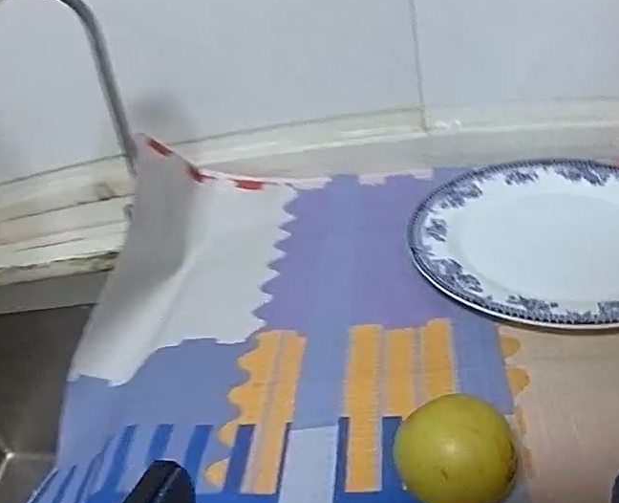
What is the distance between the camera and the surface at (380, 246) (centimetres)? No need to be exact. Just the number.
42

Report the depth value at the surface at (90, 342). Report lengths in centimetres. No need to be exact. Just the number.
39

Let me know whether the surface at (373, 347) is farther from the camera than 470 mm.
No

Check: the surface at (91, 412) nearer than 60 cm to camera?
Yes

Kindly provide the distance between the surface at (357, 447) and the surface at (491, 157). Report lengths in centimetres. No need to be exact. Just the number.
30

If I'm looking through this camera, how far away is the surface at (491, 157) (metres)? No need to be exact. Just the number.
0.48

